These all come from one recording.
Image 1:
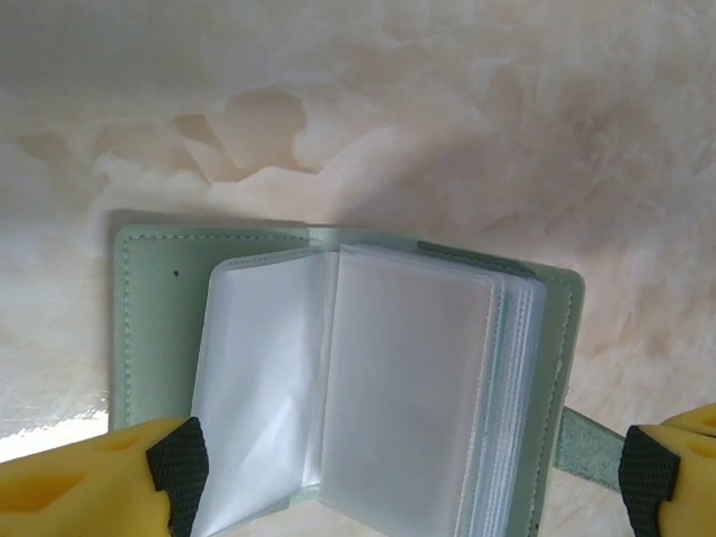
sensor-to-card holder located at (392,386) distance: 0.160 m
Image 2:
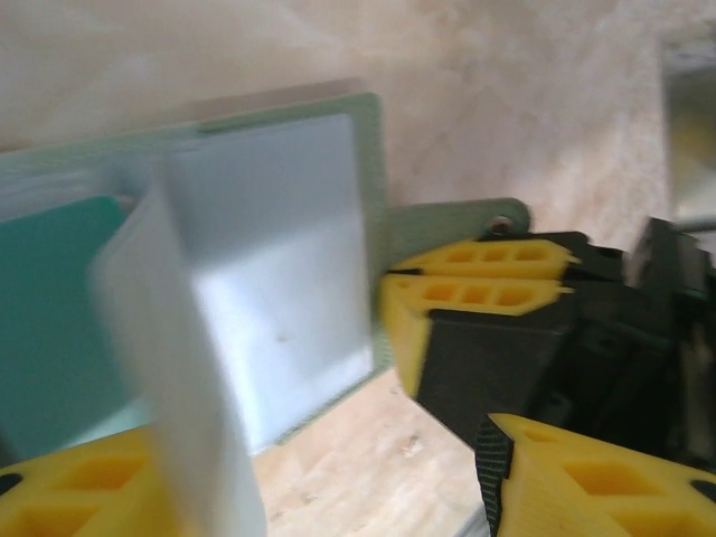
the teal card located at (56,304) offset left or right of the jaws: Left 0.059 m
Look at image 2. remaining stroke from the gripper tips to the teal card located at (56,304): 0.005 m
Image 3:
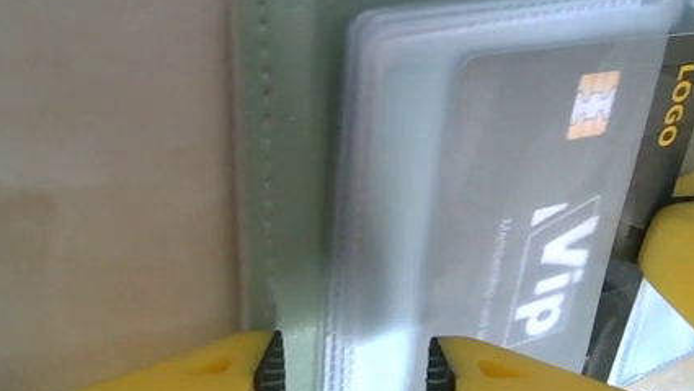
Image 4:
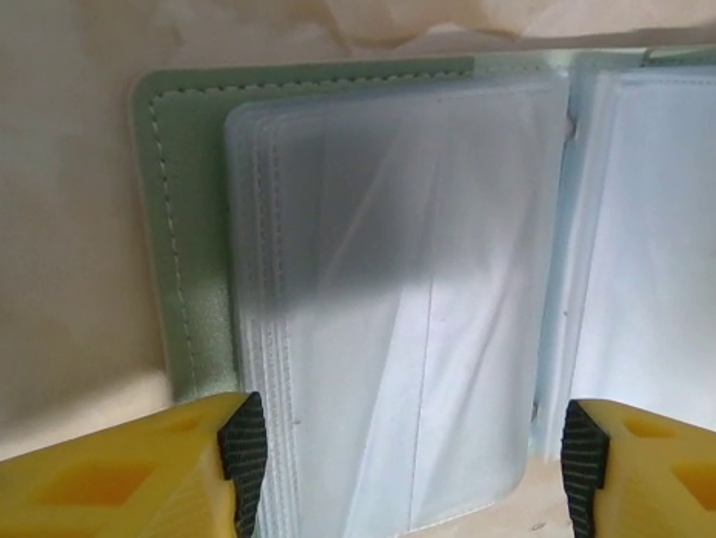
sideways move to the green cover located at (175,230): Left 0.038 m
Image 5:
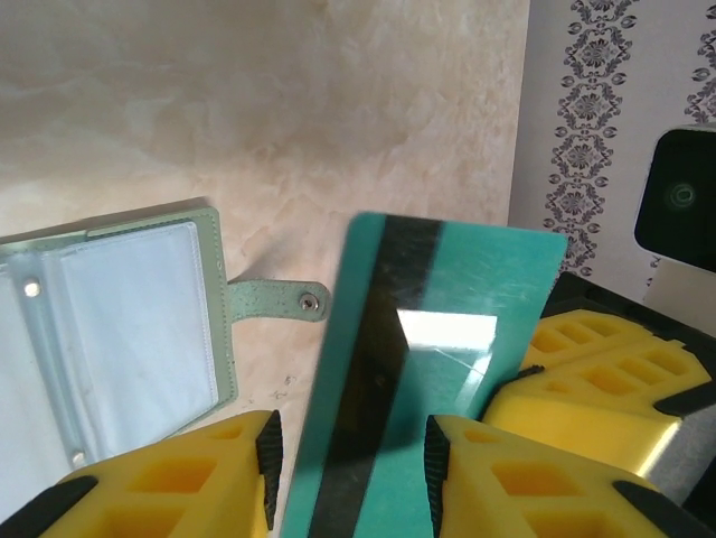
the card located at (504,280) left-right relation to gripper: Right
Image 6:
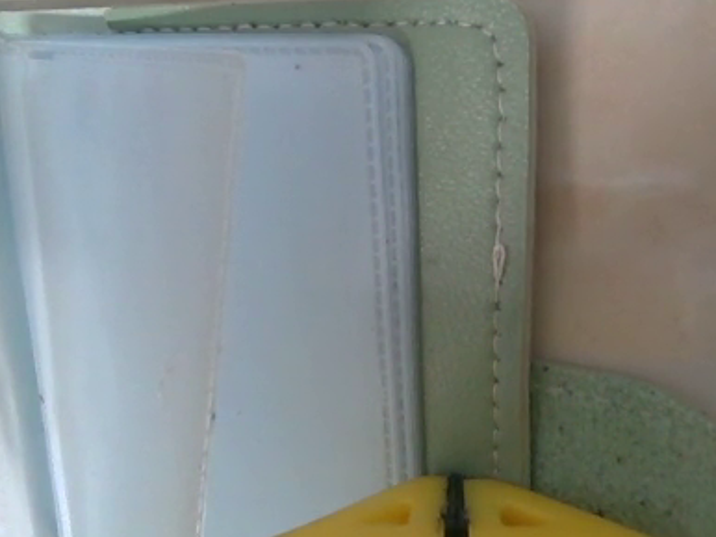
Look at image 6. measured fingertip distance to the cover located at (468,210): 0.040 m
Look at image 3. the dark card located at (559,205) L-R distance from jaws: Right 0.033 m
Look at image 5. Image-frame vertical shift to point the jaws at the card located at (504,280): Up
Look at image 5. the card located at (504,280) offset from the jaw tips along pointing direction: 0.010 m
